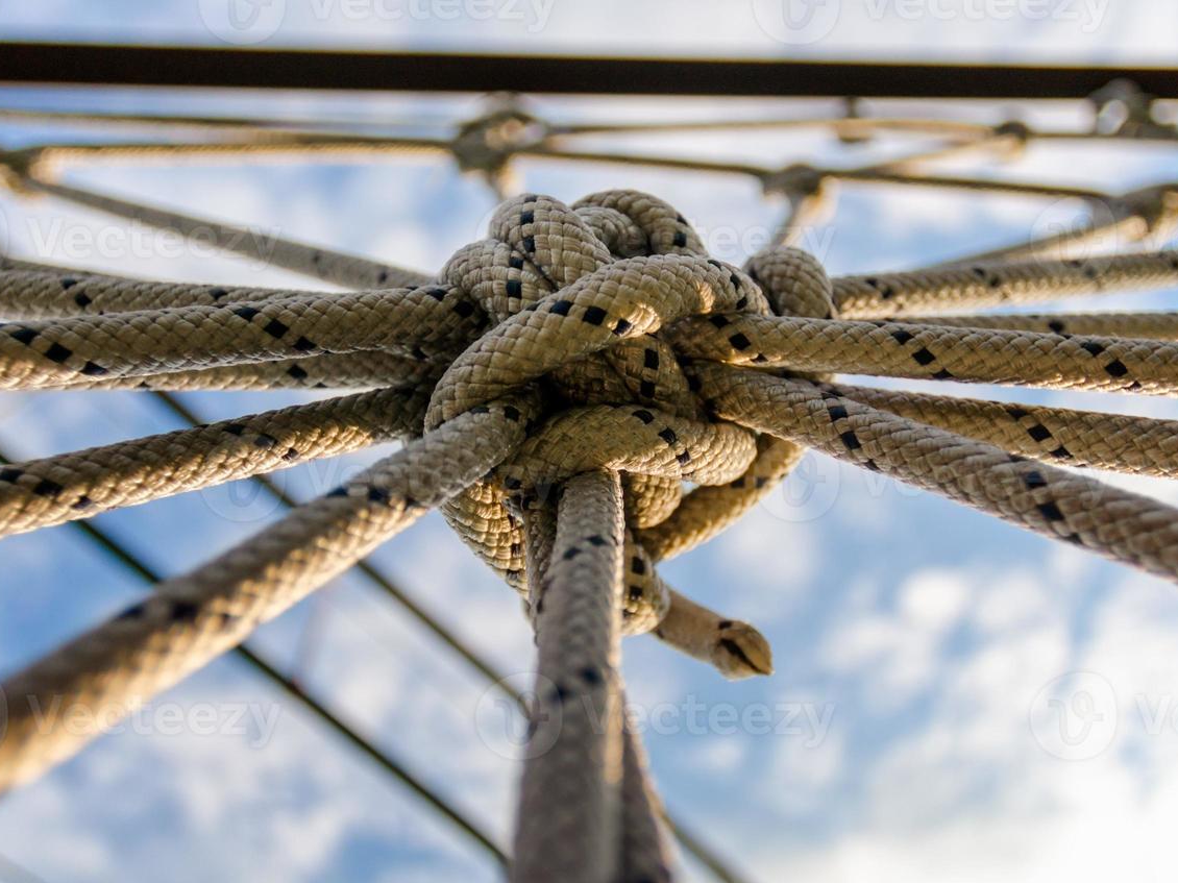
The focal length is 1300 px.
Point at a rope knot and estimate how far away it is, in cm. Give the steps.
Location: (619, 386)
Endpoints: (573, 205), (727, 673)
Size in pixels = sqrt((727 - 573)^2 + (673 - 205)^2) = 493 px
True size ≈ 10.0 cm
Depth = focal length * true size / size in pixels = 1300 * 10.0 / 493 = 26.4 cm
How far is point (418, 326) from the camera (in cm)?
25.8
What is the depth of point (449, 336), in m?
0.264
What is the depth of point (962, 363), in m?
0.256
